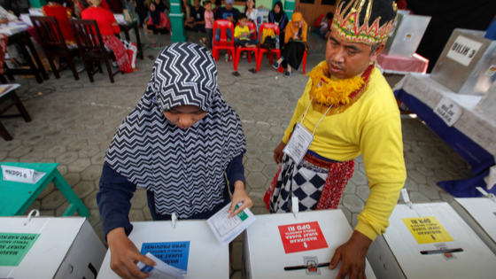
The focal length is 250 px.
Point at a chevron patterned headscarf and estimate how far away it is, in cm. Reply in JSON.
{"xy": [173, 145], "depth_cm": 88.7}
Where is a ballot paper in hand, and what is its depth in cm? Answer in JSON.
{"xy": [229, 224], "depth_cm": 87.8}
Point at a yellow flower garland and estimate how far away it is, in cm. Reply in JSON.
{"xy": [332, 87], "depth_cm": 95.1}
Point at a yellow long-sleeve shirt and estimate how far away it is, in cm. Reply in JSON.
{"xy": [366, 140], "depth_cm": 89.2}
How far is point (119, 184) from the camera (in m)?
0.890
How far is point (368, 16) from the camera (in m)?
0.803
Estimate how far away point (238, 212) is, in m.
0.905
